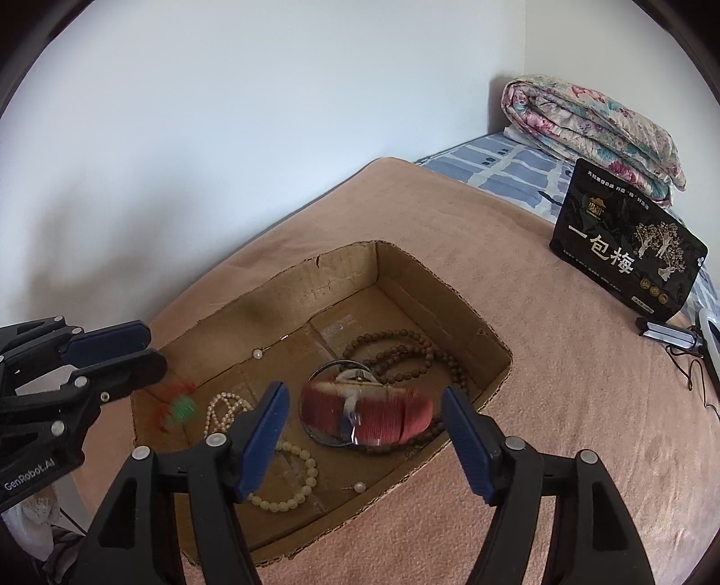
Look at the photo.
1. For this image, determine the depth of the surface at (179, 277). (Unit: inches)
roughly 12 inches
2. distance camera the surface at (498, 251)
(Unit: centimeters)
roughly 33 centimeters
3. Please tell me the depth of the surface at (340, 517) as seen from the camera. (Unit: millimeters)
roughly 125 millimeters
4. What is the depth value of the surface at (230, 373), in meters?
roughly 0.23 meters
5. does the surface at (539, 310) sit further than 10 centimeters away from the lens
yes
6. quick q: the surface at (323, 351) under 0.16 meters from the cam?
no
